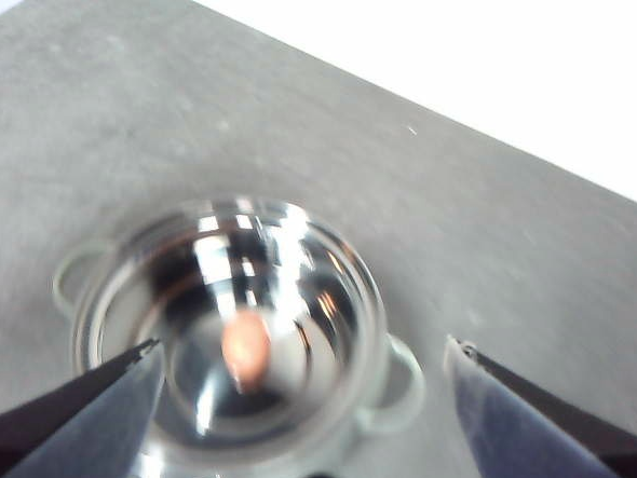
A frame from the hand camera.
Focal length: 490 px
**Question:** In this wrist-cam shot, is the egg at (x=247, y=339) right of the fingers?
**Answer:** nope

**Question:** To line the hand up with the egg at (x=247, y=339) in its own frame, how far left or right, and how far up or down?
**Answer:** It's 54 mm to the left and 135 mm down.

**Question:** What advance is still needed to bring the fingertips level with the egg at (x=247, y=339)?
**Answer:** About 233 mm along the axis.

